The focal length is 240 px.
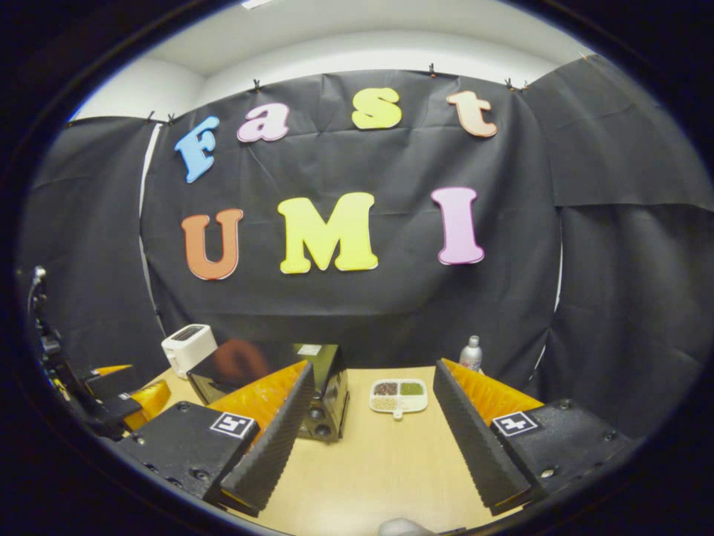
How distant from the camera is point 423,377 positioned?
0.666 m

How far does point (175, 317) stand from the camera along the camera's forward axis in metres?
0.871

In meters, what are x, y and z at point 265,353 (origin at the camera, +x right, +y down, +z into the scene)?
(-0.231, 0.239, 0.526)

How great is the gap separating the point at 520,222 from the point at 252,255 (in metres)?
0.972

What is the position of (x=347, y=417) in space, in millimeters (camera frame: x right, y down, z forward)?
(-31, 438, 507)

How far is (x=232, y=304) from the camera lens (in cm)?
83.7

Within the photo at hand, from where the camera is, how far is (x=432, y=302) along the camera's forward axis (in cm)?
76.2

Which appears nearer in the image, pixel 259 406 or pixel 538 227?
pixel 259 406

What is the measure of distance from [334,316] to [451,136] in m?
0.847

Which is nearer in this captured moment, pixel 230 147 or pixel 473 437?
pixel 473 437

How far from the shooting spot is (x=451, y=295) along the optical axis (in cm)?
75.2

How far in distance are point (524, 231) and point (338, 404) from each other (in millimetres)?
840

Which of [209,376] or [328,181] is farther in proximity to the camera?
[328,181]

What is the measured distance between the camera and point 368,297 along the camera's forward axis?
788 millimetres

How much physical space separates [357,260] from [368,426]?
56.7 centimetres

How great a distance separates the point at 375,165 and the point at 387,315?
1.906ft

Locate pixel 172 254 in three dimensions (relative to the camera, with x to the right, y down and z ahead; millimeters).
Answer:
(-830, -76, 833)

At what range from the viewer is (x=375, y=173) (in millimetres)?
753

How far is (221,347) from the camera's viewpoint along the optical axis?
0.555 metres

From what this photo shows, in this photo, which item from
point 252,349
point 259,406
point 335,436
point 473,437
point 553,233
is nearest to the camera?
point 473,437

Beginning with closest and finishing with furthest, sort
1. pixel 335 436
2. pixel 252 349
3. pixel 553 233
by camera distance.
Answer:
pixel 335 436 < pixel 252 349 < pixel 553 233

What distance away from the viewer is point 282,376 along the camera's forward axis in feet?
0.412

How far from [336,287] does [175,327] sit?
0.862 meters
